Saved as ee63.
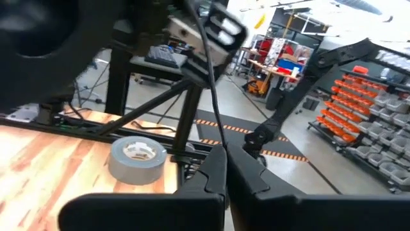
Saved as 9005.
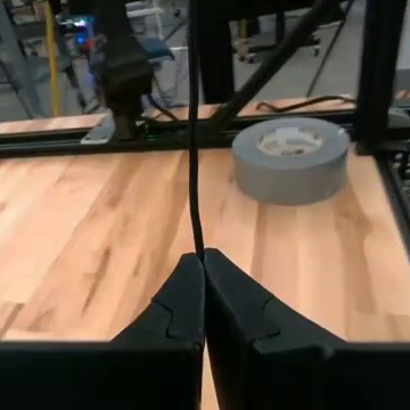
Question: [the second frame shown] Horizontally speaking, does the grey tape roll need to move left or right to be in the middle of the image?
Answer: Left

